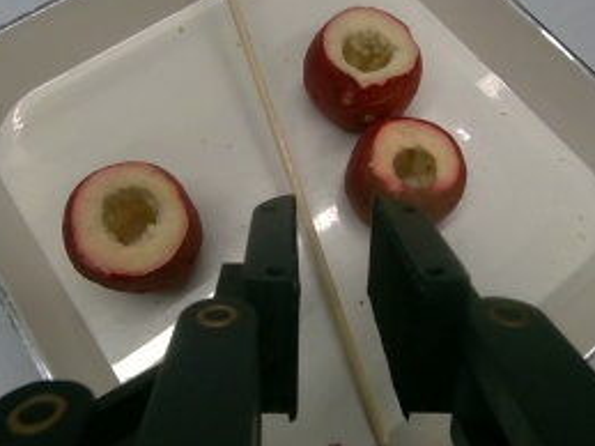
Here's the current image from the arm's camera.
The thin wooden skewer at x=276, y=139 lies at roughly 13.5 cm from the camera.
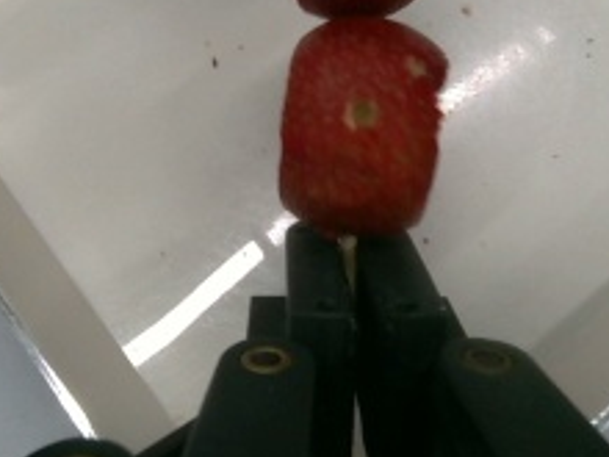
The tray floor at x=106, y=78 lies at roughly 12.4 cm from the camera.
